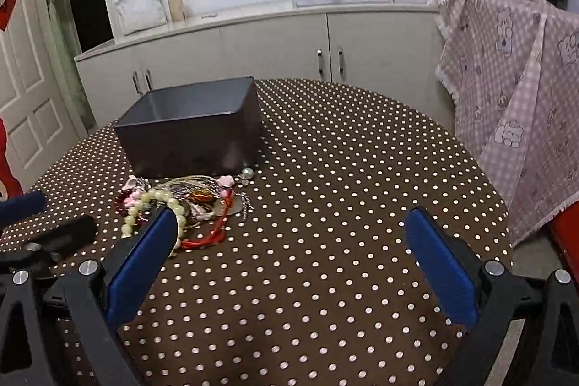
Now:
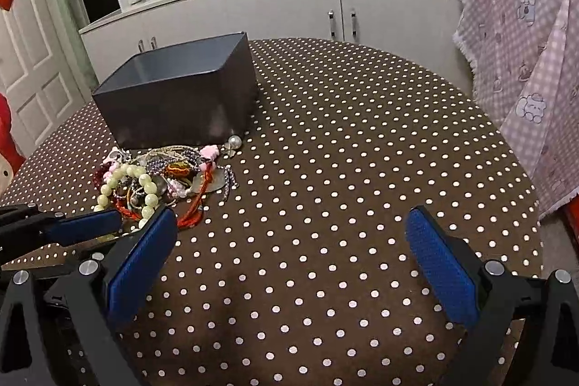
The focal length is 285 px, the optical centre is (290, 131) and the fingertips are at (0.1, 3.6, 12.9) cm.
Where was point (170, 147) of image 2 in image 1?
[190, 177]
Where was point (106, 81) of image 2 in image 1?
[124, 116]
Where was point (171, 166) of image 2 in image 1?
[195, 193]
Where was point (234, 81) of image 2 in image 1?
[245, 121]
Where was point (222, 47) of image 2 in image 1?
[232, 90]
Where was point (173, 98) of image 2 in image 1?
[189, 134]
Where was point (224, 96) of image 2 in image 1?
[237, 134]
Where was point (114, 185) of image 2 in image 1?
[140, 207]
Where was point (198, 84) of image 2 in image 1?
[214, 122]
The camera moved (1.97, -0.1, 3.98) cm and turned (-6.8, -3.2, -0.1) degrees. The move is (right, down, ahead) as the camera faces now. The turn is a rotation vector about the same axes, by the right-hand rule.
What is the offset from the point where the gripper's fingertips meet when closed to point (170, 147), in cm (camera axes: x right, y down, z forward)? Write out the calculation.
Match in image 1: (190, 177)
Lens distortion: small
Without the rotation = (190, 177) rotated by (6.8, 3.2, 0.1) degrees = (209, 142)
Disparity in x = 209 - 170 = 39 px
Pixels from centre = 209 - 290 = -81 px
Depth = (focal length * move right - pixels from centre * move ahead) / disparity = (285 * 1.97 - (-81) * 3.98) / 39 = (561.45 - (-322.38)) / 39 = 883.83 / 39 = 22.7 cm
Right of the camera ≈ -10.2 cm
Down from the camera ≈ 1.4 cm
From the fingertips = (right, down, depth) - fingertips = (-10.2, 1.4, 22.7) - (0.1, 3.6, 12.9) = (-10.3, -2.2, 9.8) cm
Between the fingers? no
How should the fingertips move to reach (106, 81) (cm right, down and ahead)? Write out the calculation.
Match in image 1: (124, 116)
Lens distortion: too large to triangulate
Depth by eye ≈ 24.2 cm
Right of the camera ≈ -18.6 cm
Down from the camera ≈ -5.0 cm
From the fingertips = (right, down, depth) - fingertips = (-18.6, -5.0, 24.2) - (0.1, 3.6, 12.9) = (-18.7, -8.6, 11.3) cm
Between the fingers? no
